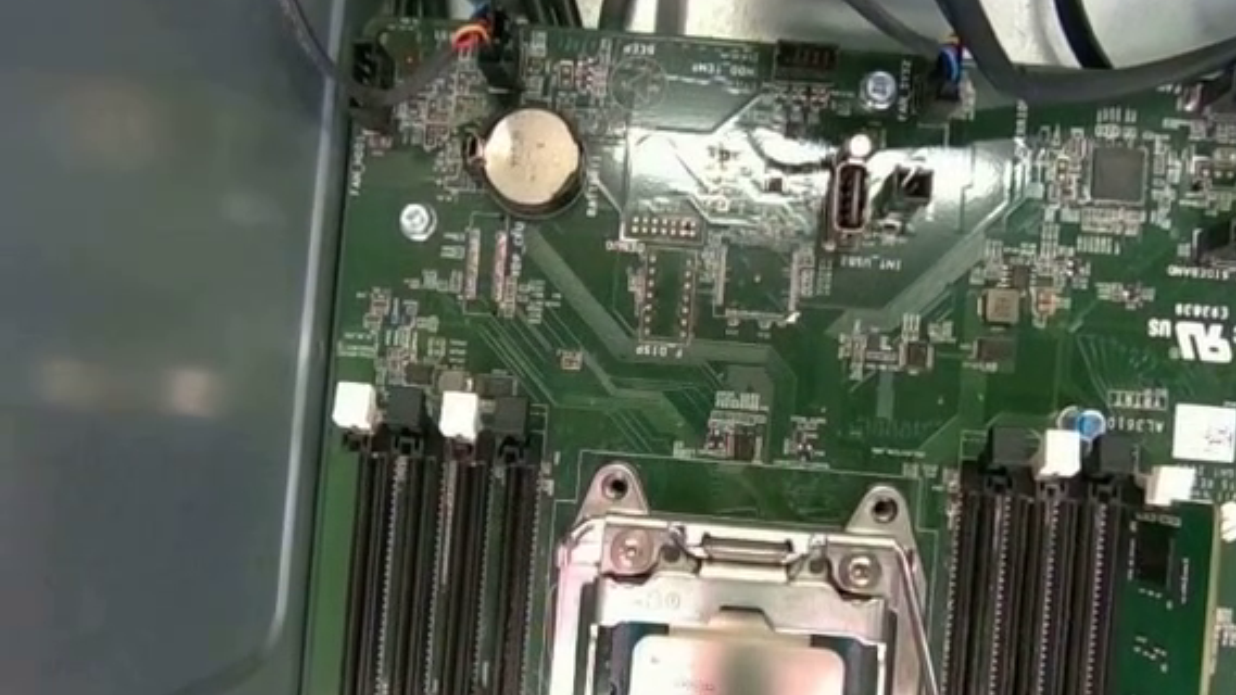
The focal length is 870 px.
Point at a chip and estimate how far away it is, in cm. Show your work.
Location: (1117, 166)
Edges: (1090, 173), (1146, 177)
Apparent size = √((1146 - 1090)² + (177 - 173)²) = 56 px
Physical size ≈ 1.2 cm
Depth = focal length · physical size / apparent size = 870 · 1.2 / 56 = 18.6 cm
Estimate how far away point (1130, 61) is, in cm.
19.3
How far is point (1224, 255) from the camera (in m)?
0.177
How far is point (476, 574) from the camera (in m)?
0.177
